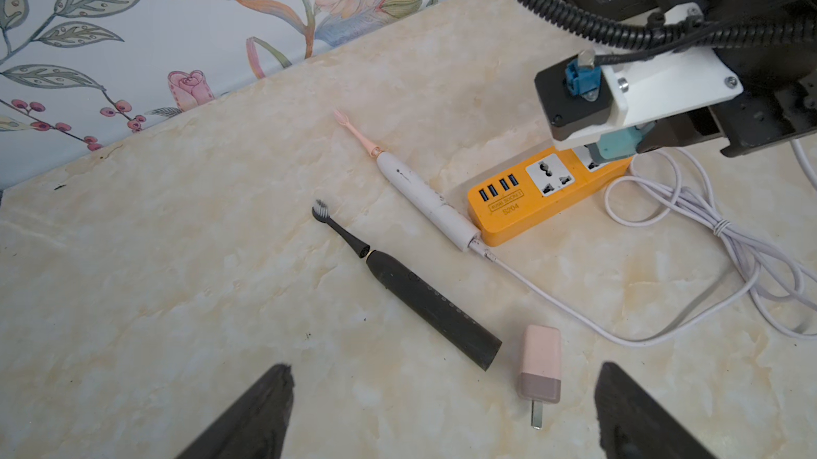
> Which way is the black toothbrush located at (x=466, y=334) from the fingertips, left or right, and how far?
1.6 centimeters right
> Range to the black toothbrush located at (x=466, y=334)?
27.6 centimeters
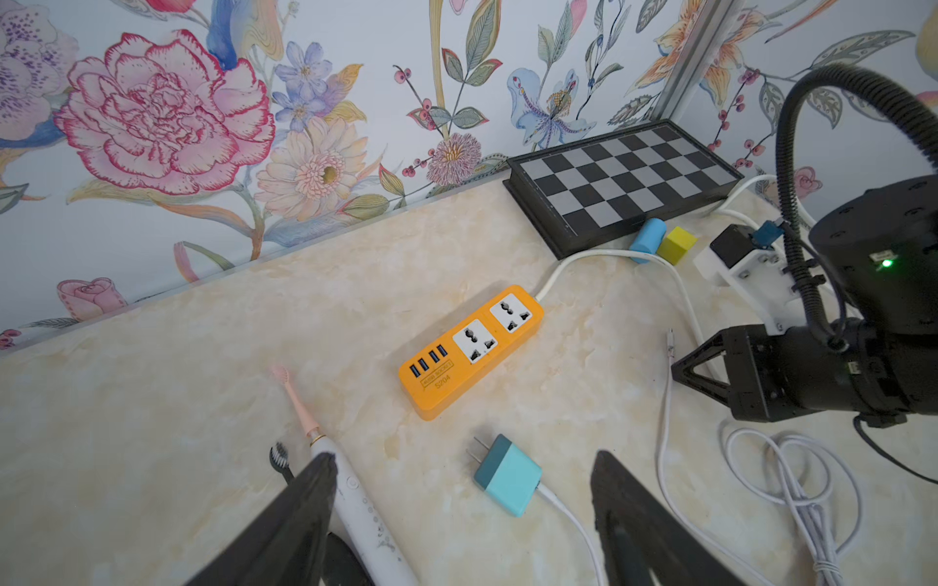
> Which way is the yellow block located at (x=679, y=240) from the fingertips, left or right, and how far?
27.2 centimeters right
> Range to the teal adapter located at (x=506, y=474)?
26.0 centimeters
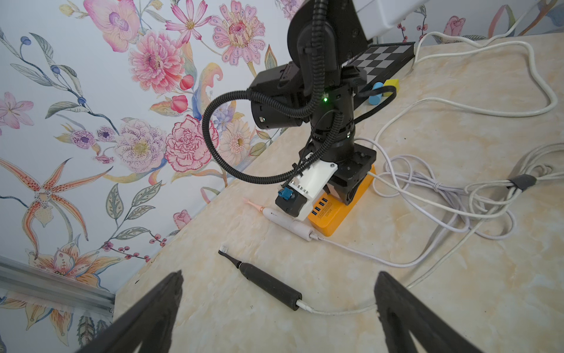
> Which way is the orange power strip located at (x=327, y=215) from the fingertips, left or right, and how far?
8.5 centimeters right
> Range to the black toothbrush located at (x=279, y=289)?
31.6 centimeters
